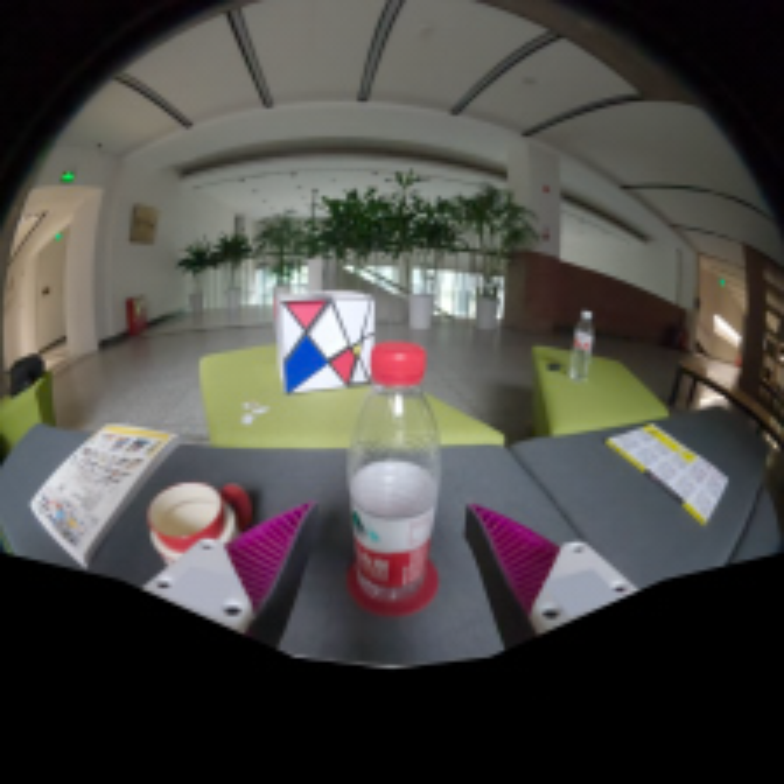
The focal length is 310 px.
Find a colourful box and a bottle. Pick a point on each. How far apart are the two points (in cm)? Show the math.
Colourful box: at (323, 337), depth ≈ 64.9 cm
Bottle: at (397, 449), depth ≈ 17.5 cm
Gap in the image plane ≈ 21.3 cm
Depth gap = 64.9 − 17.5 = 47.4 cm
Total distance = √(gap in the image plane² + depth gap²) = √(21.3² + 47.4²) = 52.0 cm
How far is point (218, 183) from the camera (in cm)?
471.9
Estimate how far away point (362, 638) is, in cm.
19.8
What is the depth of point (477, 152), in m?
3.861
